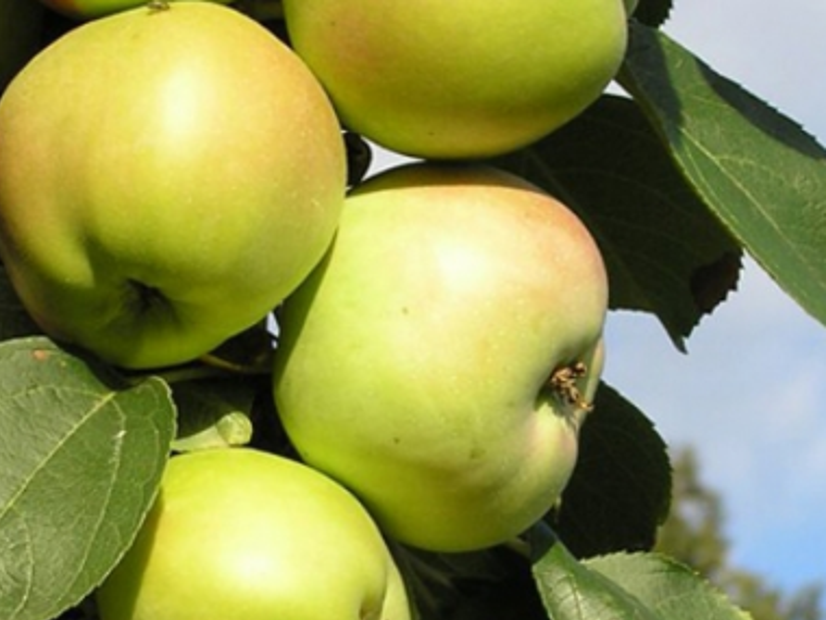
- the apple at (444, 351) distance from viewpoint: 557 mm
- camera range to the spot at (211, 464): 557 mm
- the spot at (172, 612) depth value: 541 mm
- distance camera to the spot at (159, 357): 561 mm
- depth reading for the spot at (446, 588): 612 mm
